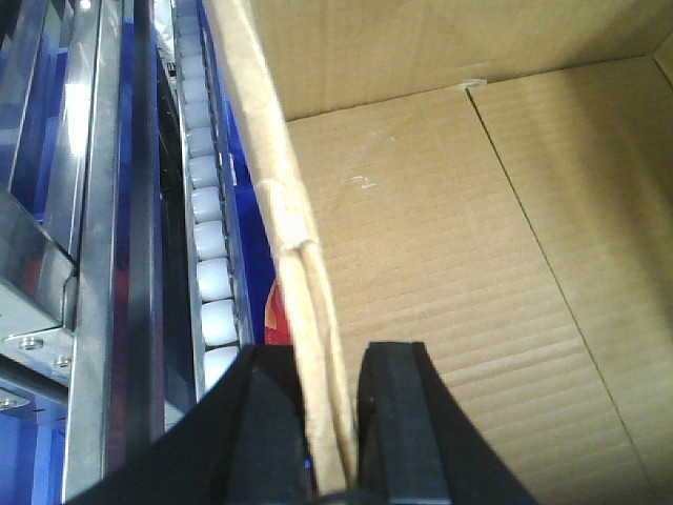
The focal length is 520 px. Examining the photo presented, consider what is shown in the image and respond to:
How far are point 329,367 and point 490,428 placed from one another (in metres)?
0.215

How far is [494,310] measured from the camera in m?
0.299

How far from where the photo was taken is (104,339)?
358mm

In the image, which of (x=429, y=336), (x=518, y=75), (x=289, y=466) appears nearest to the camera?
(x=289, y=466)

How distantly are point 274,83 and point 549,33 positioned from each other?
0.569 ft

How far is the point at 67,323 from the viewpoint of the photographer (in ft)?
1.136

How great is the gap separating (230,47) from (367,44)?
0.201 m

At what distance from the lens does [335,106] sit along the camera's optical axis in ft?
1.104

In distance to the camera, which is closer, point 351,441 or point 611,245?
point 351,441

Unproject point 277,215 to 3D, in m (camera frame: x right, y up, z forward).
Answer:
(-0.009, 0.002, 0.096)

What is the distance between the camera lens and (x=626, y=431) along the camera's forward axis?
10.87 inches

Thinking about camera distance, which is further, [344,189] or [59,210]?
[59,210]

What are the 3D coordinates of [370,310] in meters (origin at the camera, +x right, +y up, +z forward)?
(0.027, -0.047, 0.295)

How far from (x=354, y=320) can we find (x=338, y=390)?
0.207m

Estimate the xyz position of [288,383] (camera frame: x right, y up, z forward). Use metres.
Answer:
(-0.006, -0.029, 0.095)

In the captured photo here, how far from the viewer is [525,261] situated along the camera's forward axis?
31.1cm

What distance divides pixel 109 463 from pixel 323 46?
27.0 centimetres

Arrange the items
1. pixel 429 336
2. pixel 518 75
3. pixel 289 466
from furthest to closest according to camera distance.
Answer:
1. pixel 518 75
2. pixel 429 336
3. pixel 289 466

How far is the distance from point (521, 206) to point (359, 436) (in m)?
0.266

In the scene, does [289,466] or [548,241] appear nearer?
[289,466]

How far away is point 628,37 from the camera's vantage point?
34.9cm

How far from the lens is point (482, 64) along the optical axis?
1.108 feet

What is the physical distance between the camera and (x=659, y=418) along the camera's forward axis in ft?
0.911
